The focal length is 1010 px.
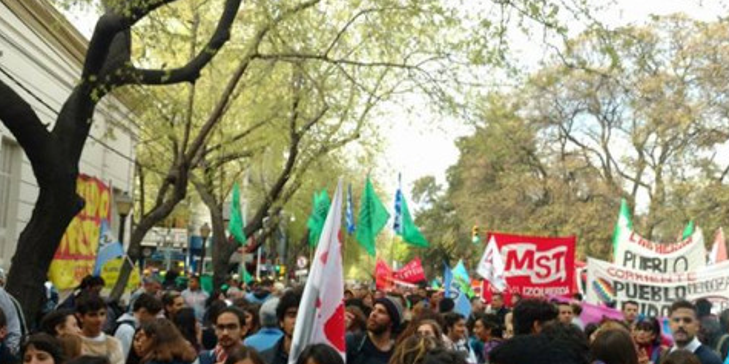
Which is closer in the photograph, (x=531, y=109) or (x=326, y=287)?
(x=326, y=287)

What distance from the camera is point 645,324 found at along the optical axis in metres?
9.26

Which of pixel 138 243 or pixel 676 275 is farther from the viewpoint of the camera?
pixel 138 243

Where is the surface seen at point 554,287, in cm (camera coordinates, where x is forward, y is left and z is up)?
(1835, -348, -193)

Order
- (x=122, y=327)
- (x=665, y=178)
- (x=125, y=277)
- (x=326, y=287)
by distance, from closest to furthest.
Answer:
(x=326, y=287)
(x=122, y=327)
(x=125, y=277)
(x=665, y=178)

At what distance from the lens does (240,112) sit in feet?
84.1

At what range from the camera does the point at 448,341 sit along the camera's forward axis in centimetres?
875

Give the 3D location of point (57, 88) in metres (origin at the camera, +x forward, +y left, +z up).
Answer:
(22.03, 6.64, 2.02)

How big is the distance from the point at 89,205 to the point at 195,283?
554 cm

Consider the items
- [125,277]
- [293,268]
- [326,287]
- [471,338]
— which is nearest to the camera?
[326,287]

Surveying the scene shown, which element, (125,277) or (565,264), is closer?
(125,277)

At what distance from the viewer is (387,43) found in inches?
707

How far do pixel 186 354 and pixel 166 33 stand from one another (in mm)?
6129

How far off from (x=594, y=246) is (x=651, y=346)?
3263 centimetres

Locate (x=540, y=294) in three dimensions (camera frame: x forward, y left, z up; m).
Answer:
(18.59, -3.27, -2.07)

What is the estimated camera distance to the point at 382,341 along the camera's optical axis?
7.77 metres

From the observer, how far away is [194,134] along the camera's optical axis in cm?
2464

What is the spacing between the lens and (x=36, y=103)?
804 inches

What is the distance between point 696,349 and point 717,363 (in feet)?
0.93

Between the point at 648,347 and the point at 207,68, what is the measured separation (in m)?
15.3

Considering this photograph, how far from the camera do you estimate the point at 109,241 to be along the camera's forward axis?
15.1 m

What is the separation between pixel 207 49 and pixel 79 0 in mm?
1413

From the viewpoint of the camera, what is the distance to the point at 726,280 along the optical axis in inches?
641
